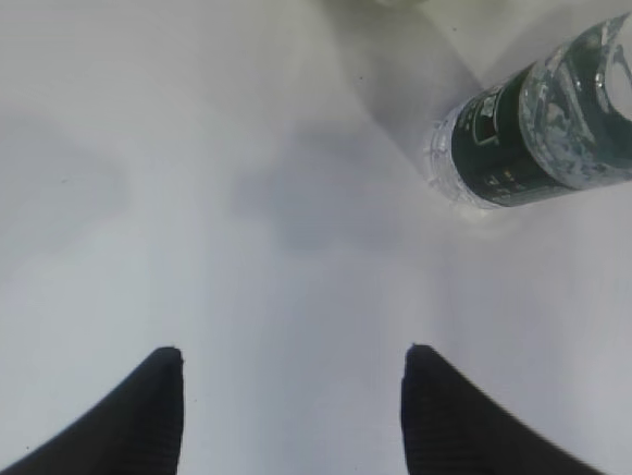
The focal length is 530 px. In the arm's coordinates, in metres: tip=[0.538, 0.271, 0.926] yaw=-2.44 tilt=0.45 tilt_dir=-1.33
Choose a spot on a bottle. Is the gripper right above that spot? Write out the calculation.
Bottle: at (543, 135)
Where the gripper would land: (228, 320)
Gap right in the picture ≈ 0.102 m
Gap up in the picture ≈ 0.073 m
Picture right, in the arm's axes = (cos(yaw), sin(yaw)) = (cos(-2.44), sin(-2.44)) = (-0.764, -0.645)
Picture up, in the arm's axes = (-sin(yaw), cos(yaw)) = (0.645, -0.764)
Move = gap right × picture right + gap up × picture up = 0.102 × (-0.764, -0.645) + 0.073 × (0.645, -0.764) = (-0.031, -0.122) m
New position = tip + move = (0.538, 0.271) + (-0.031, -0.122) = (0.507, 0.149) m
Length of the move = √((-0.031)² + (-0.122)²) = 0.126 m
Lined up (within 0.02 m)? 0.126 ≥ 0.02, so no
